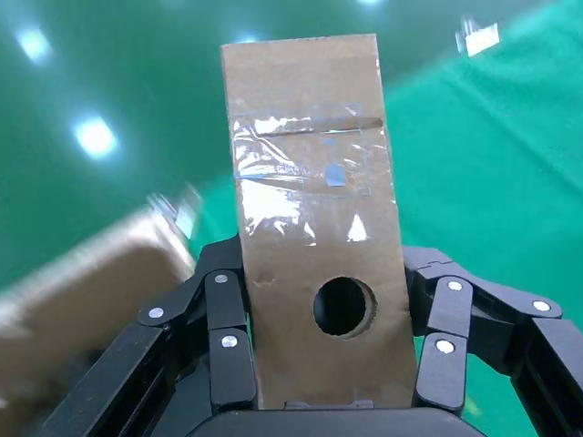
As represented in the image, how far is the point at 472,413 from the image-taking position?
0.50m

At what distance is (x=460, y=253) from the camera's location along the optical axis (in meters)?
0.58

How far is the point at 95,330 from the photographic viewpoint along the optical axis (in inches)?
18.52

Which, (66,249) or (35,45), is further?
(35,45)

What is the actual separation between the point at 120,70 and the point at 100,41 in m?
0.08

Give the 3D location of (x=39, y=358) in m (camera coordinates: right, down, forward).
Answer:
(-0.295, 0.164, 0.451)

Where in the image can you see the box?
[311, 210]

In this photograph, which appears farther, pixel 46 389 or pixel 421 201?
pixel 421 201

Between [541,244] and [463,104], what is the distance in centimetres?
25.7

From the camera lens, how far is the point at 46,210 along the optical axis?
1.942ft

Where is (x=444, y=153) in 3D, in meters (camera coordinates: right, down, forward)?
(0.242, -0.103, 0.635)

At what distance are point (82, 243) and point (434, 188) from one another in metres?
0.54

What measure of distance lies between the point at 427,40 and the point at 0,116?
75.0 centimetres

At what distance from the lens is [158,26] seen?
721 millimetres

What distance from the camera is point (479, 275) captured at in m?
0.56

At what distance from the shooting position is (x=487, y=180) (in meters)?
0.62

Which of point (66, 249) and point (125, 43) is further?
point (125, 43)

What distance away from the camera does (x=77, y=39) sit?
707mm
